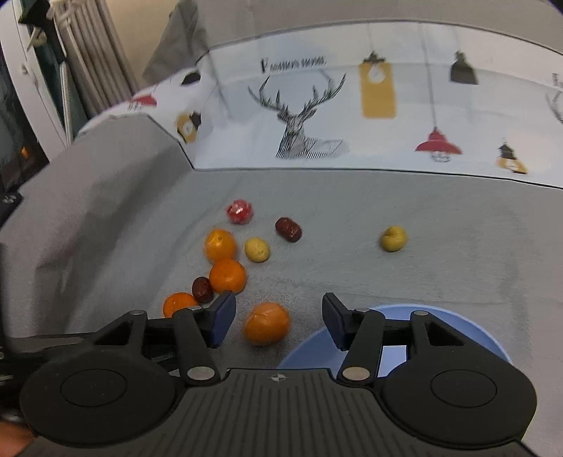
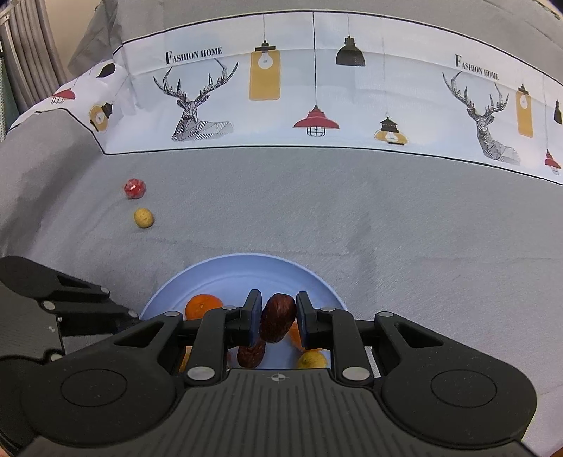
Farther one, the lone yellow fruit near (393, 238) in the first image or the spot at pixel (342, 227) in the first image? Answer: The spot at pixel (342, 227) in the first image
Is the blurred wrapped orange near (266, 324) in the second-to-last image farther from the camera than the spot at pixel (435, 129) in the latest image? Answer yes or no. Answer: No
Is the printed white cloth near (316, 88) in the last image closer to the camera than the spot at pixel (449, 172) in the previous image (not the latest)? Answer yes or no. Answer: No
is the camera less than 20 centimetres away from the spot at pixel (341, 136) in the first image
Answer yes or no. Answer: No
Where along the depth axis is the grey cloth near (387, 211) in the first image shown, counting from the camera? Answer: 29.8 centimetres
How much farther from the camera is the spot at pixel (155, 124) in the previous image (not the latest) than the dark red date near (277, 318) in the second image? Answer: 24.7 centimetres
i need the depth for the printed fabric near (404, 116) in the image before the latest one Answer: 37.9 centimetres
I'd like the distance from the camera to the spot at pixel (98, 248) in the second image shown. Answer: 29.9 centimetres
